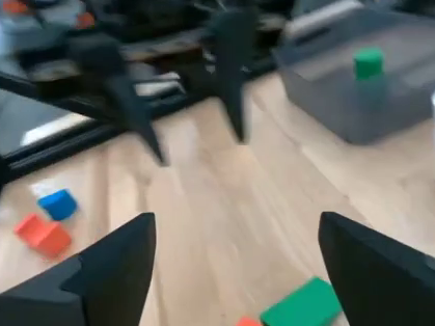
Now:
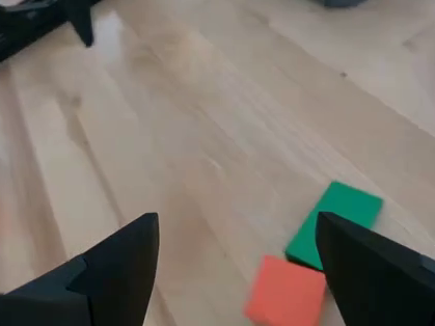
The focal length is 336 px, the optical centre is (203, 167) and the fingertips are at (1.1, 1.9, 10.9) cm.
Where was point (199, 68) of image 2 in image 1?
[241, 173]
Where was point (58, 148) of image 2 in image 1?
[125, 214]
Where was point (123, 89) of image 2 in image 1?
[182, 179]
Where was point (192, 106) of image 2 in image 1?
[229, 201]
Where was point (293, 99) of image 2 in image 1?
[303, 208]
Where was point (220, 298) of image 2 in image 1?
out of view
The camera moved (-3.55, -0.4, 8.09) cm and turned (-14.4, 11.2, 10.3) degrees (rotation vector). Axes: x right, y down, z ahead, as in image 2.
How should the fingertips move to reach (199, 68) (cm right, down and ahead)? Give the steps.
Match in image 1: (241, 173)
Lens distortion: small
With the camera's turn undone = (241, 173) rotated by (14.4, -11.2, -10.3) degrees = (168, 86)
Shift in x = 168 − 199 = -31 px
Pixels from centre = 168 − 203 = -35 px
Depth = (focal length × move right − pixels from centre × move ahead) ÷ shift = (336 × (-3.55) − (-35) × 8.09) ÷ (-31) = (-1192.8 − (-283.15)) ÷ (-31) = -909.65 ÷ (-31) = 29.3 cm
Right of the camera = (x − centre x) × depth ÷ focal length = (199 − 203) × 29.3 ÷ 336 = -0.3 cm
Down from the camera = (y − centre y) × depth ÷ focal length = (68 − 167) × 29.3 ÷ 336 = -8.6 cm
From the fingertips = (right, down, depth) − fingertips = (-0.3, -8.6, 29.3) − (1.1, 1.9, 10.9) = (-1.4, -10.5, 18.4) cm
If I closed now, would that point be between the fingertips? no
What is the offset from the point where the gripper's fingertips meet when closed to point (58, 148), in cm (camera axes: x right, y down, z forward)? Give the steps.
Match in image 1: (125, 214)
Lens distortion: small
With the camera's turn undone = (125, 214) rotated by (14.4, -11.2, -10.3) degrees = (55, 150)
Shift in x = 55 − 58 = -3 px, too small to triangulate
Depth ≈ 28.7 cm
Right of the camera = (x − centre x) × depth ÷ focal length = (58 − 203) × 28.7 ÷ 336 = -12.4 cm
Down from the camera = (y − centre y) × depth ÷ focal length = (148 − 167) × 28.7 ÷ 336 = -1.6 cm
From the fingertips = (right, down, depth) − fingertips = (-12.4, -1.6, 28.7) − (1.1, 1.9, 10.9) = (-13.5, -3.5, 17.8) cm
If I closed now, would that point be between the fingertips? no
